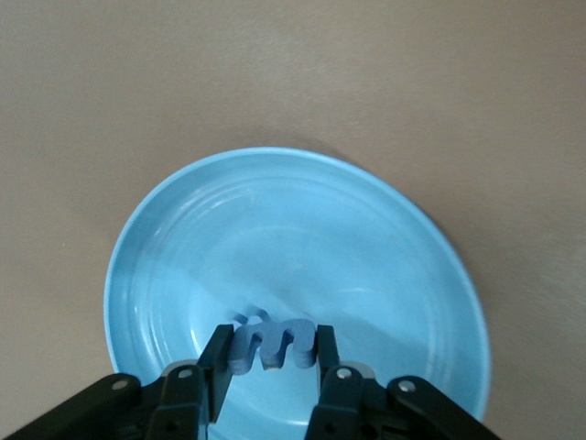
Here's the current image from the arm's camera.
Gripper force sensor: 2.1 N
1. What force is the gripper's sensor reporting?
The gripper's force sensor reads 2.1 N.
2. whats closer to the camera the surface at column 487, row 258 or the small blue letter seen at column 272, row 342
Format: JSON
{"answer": "small blue letter seen at column 272, row 342"}
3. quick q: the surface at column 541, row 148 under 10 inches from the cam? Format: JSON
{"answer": true}
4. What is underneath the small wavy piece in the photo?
A light blue plate
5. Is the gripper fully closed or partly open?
Partly open
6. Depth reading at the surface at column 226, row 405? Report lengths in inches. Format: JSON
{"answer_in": 8.3}
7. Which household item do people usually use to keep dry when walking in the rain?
An umbrella
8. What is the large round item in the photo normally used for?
Serving food
